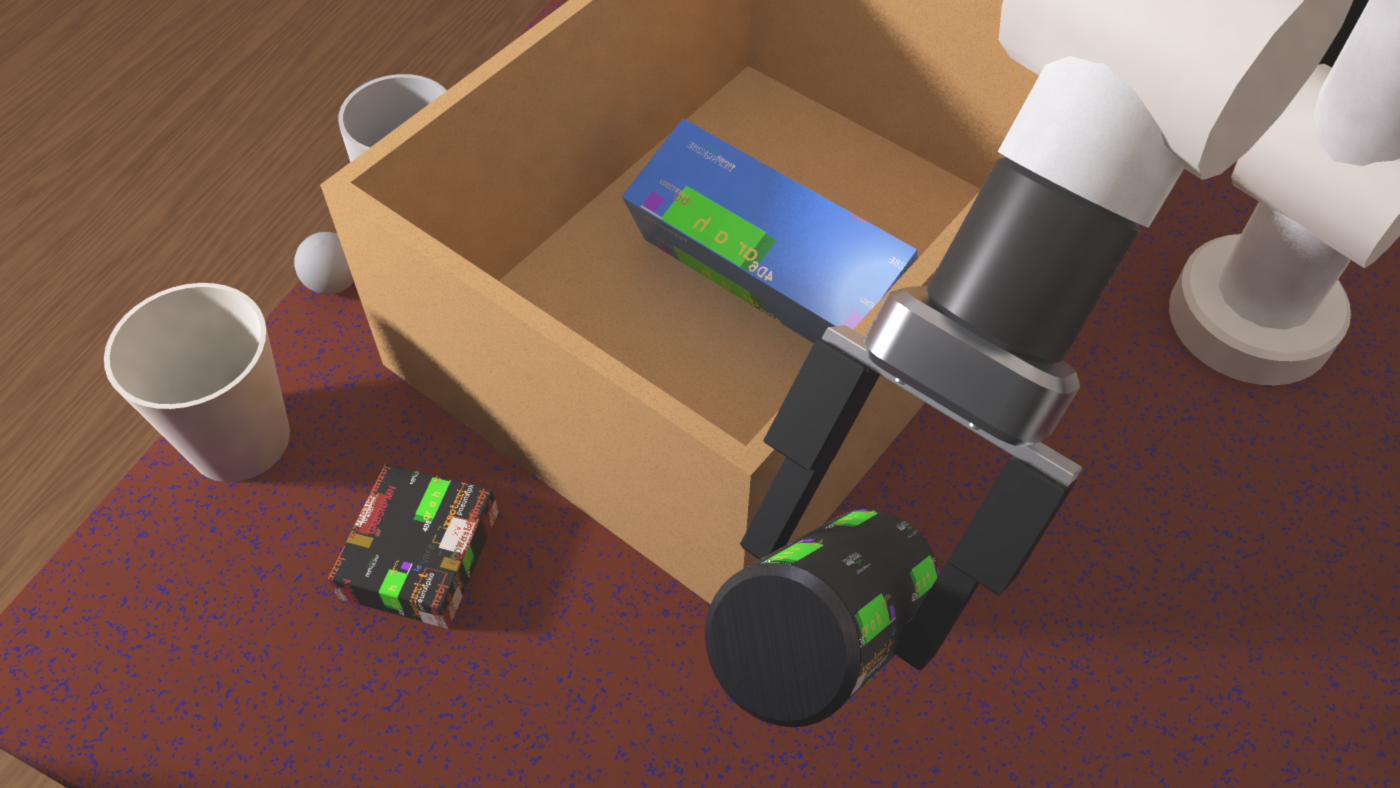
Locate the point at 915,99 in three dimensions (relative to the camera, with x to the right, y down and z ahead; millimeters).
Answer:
(157, -215, 895)

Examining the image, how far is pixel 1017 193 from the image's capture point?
1.484 ft

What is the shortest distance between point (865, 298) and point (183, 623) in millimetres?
450

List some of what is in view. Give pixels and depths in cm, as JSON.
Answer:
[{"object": "can", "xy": [818, 616], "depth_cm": 46.9}]

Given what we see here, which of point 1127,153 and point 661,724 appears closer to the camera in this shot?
point 1127,153

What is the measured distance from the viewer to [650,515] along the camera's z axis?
691mm

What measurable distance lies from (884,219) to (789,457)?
41.8 cm

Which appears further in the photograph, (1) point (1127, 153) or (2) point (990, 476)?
(2) point (990, 476)

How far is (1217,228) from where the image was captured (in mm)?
896

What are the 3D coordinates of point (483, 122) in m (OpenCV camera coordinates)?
(-0.132, -0.166, 0.750)

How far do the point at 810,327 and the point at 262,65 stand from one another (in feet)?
5.96

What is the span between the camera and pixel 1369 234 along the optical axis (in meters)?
0.69

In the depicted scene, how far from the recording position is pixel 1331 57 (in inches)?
42.55

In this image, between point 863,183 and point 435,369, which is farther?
point 863,183

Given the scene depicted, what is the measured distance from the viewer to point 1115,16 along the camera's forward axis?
0.42 m

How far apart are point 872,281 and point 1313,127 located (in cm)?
26.2

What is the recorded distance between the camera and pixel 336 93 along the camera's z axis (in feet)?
7.35

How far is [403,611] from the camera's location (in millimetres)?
709
